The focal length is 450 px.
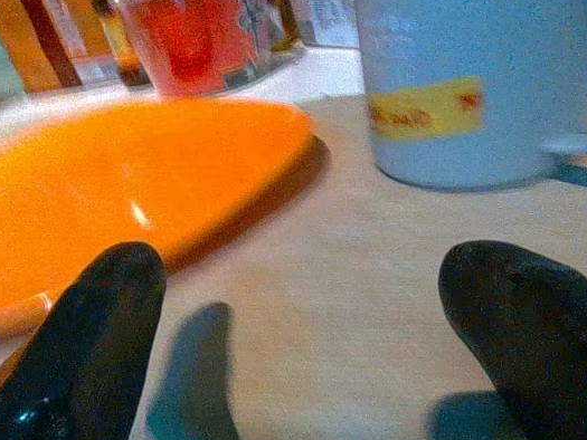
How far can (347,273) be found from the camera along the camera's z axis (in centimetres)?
13.6

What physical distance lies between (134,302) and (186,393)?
42mm

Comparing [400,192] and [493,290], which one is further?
[400,192]

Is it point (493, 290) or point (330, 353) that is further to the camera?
point (330, 353)

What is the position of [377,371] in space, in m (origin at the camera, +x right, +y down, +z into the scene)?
(0.020, 0.035, 0.105)

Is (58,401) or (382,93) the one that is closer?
(58,401)

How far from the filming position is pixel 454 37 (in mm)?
131

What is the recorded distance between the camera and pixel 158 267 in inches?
3.77

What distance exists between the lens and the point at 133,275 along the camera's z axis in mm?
84

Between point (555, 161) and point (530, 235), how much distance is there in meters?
0.033

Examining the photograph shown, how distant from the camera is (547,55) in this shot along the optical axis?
131mm

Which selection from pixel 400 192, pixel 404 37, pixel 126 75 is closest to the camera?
pixel 404 37

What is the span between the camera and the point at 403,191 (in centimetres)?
16.8

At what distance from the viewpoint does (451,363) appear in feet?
0.335

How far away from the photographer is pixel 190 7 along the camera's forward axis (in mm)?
323

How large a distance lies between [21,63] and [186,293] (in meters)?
0.529

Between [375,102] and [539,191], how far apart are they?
6.2 cm

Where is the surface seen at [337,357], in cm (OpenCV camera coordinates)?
(1.1, 3.4, 11.0)

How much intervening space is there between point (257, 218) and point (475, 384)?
10.0cm

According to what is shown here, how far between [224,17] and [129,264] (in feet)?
0.967

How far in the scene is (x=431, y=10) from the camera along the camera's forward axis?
130mm

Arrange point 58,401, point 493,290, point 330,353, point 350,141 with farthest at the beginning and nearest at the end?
1. point 350,141
2. point 330,353
3. point 493,290
4. point 58,401

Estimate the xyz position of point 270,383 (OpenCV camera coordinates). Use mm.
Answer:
(-6, 40, 108)
